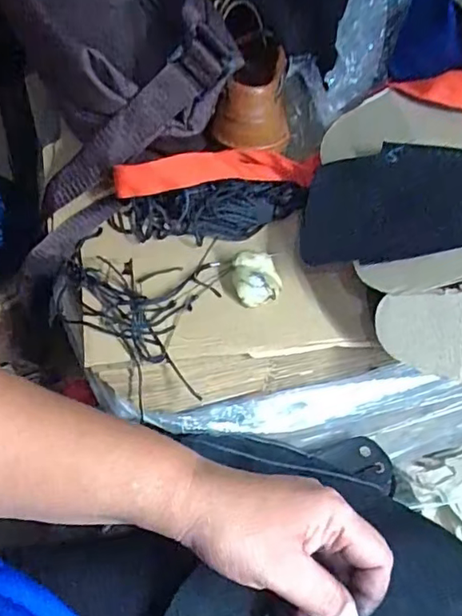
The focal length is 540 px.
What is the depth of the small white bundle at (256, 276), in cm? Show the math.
Edge pixels: (255, 252), (255, 307)
Actual size ≈ 4.2 cm
Size in pixels = 307 - 252 = 55 px
Distance = focal length * actual size / size in pixels = 540 * 4.2 / 55 = 41.2 cm
